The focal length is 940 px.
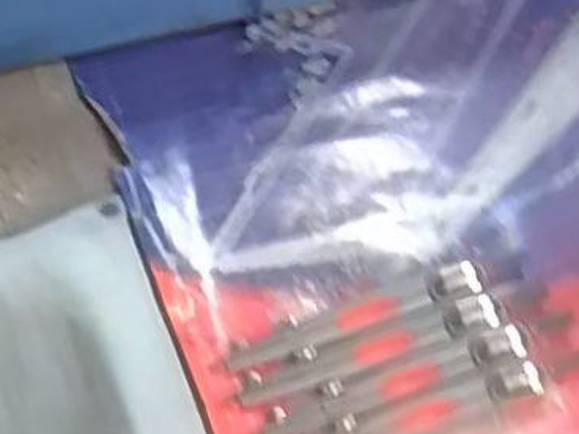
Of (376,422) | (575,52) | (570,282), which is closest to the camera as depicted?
(376,422)

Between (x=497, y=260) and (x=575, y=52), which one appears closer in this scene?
(x=497, y=260)

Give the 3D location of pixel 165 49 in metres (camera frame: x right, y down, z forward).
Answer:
(-0.056, -0.076, 0.429)

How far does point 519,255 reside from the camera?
38.6 centimetres

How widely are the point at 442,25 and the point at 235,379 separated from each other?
0.652 feet

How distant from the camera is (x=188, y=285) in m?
0.373

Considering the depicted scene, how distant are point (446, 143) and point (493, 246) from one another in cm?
5.4

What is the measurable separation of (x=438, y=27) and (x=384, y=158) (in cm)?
7.8

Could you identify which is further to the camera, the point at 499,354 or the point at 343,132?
the point at 343,132

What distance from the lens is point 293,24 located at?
1.449 ft

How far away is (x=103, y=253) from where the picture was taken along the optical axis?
1.229 feet

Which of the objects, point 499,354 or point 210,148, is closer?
point 499,354

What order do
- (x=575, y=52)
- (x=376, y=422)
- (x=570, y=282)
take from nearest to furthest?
(x=376, y=422)
(x=570, y=282)
(x=575, y=52)

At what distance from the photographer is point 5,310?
0.359 m

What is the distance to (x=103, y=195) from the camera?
38.8 cm

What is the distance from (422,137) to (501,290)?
79 millimetres

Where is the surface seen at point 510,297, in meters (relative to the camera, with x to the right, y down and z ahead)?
(0.087, 0.032, 0.373)

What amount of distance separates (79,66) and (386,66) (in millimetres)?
138

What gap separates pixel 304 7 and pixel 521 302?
0.171m

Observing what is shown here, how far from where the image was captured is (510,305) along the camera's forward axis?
14.62 inches

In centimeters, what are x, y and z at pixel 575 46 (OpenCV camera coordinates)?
(13.2, -7.9, 44.2)

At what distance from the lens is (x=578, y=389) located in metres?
0.359

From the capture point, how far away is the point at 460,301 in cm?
36.8
